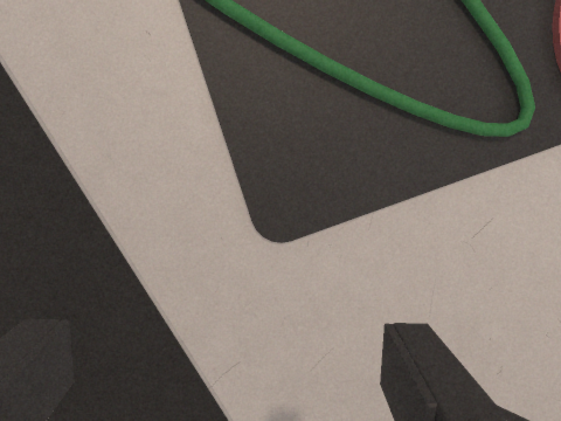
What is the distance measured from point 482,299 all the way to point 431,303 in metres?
0.025

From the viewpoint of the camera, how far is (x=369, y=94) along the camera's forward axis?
199 millimetres

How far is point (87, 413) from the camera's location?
103.5 cm

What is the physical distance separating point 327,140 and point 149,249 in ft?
0.278

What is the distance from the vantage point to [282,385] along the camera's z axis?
0.659 ft

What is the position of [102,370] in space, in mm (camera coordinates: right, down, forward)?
(-386, 346, 1037)

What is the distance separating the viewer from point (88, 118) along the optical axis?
0.592 ft

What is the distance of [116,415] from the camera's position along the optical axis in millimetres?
1048

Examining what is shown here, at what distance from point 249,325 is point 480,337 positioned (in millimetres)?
108

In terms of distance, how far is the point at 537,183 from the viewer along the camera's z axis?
8.76 inches

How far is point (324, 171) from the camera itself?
0.199 meters

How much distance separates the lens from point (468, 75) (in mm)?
211

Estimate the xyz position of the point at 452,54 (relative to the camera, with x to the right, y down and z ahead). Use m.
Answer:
(0.075, -0.068, 0.209)

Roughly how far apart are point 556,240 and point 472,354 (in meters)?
0.068

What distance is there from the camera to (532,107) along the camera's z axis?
21.2cm

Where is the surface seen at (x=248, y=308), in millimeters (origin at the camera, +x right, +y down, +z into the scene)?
(-13, 40, 196)

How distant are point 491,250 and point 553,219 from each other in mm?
35
